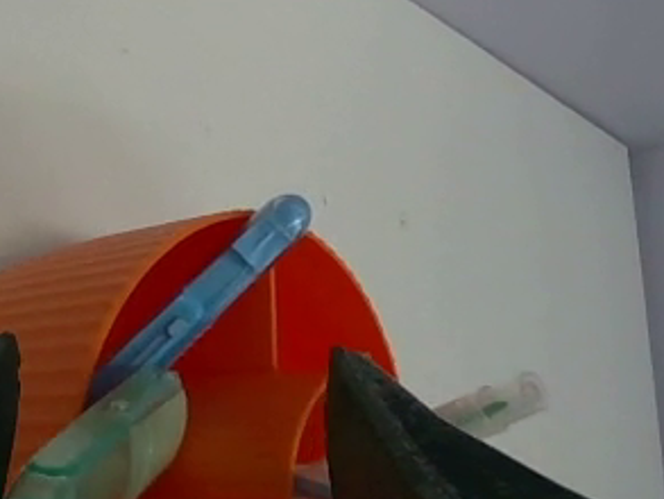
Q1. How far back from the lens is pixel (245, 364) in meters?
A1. 0.236

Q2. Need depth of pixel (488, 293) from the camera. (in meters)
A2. 0.620

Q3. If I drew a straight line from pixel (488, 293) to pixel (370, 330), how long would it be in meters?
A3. 0.347

